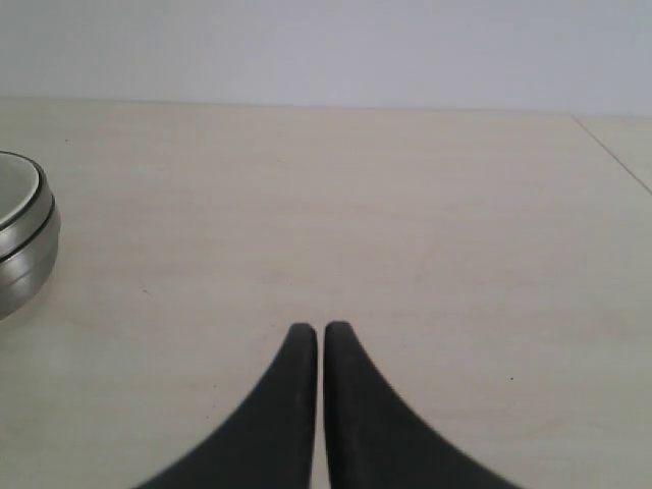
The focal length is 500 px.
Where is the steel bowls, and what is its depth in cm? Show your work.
Location: (25, 256)
Endpoints: (30, 159), (30, 299)
Apparent size = 299 - 159 = 140 px
Real size: about 9.5 cm
Depth = focal length * real size / apparent size = 500 * 9.5 / 140 = 33.9 cm
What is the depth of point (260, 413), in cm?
7.7
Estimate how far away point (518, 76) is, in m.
0.64
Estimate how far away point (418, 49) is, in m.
0.61
